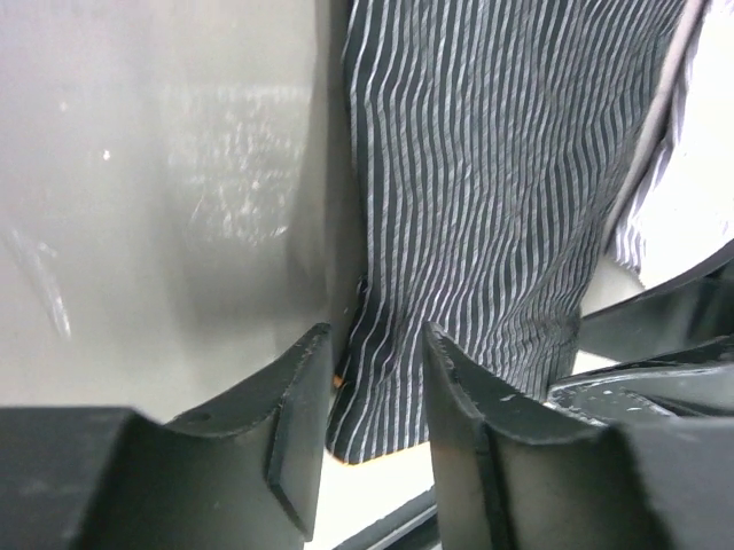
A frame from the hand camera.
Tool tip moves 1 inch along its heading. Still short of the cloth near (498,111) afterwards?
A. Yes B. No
A. Yes
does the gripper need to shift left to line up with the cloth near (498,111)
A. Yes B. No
B. No
